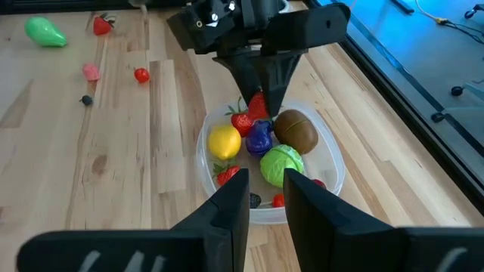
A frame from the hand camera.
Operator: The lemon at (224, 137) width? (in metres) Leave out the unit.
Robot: 0.042
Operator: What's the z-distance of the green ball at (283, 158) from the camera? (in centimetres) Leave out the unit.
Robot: 29.5
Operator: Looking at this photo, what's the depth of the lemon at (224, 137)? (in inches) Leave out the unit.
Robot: 12.3
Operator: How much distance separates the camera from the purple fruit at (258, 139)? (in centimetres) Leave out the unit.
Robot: 31.6
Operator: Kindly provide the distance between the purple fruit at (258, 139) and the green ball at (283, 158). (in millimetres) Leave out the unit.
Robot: 42
